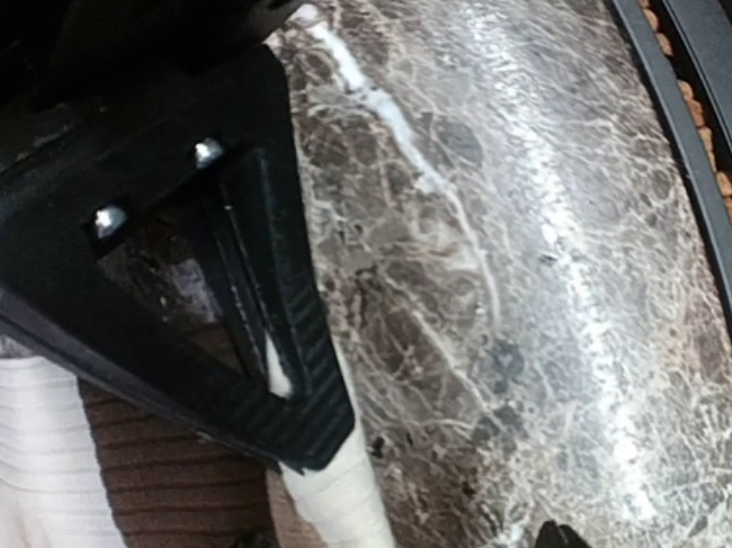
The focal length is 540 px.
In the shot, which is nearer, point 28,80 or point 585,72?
point 28,80

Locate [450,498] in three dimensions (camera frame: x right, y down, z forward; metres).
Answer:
(0.020, 0.056, 0.124)

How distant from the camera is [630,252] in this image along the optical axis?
0.409 ft

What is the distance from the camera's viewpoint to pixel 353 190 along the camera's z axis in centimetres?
13.3

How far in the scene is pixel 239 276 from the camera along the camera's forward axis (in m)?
0.110

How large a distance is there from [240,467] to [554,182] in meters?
0.106

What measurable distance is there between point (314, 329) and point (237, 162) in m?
0.035

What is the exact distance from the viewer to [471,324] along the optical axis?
0.128 m

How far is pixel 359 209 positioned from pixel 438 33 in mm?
53

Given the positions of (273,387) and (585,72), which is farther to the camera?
(585,72)

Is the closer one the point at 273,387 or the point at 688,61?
the point at 273,387

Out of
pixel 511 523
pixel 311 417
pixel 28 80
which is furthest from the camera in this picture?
pixel 511 523

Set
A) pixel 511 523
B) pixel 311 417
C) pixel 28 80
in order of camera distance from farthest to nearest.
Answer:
pixel 511 523, pixel 311 417, pixel 28 80

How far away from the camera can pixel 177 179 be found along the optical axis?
7.8 centimetres

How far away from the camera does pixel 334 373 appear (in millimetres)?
105

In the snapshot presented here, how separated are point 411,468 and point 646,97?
11.6cm

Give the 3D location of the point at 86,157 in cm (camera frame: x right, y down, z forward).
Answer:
(-3.8, -1.6, 6.6)

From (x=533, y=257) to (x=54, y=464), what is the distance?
0.145 metres

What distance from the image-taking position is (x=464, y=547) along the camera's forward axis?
12.3cm

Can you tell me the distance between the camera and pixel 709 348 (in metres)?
0.120

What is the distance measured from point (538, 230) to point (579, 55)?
51 mm

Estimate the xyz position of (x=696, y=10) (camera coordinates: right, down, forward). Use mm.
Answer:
(99, -80, 127)

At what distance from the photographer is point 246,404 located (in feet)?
0.299
